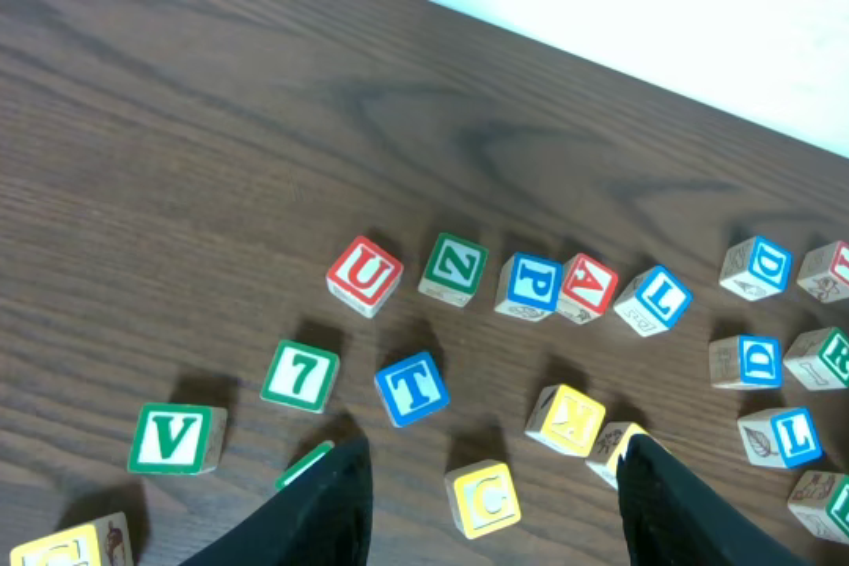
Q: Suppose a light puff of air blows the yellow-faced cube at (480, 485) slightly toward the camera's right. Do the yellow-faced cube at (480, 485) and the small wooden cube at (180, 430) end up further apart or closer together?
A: further apart
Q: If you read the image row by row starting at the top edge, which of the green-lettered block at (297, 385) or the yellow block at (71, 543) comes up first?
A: the green-lettered block
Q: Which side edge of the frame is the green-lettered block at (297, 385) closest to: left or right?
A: left
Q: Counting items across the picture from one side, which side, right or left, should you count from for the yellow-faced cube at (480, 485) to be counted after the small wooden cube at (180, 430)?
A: left
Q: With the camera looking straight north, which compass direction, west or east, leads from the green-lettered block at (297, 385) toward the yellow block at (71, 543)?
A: west
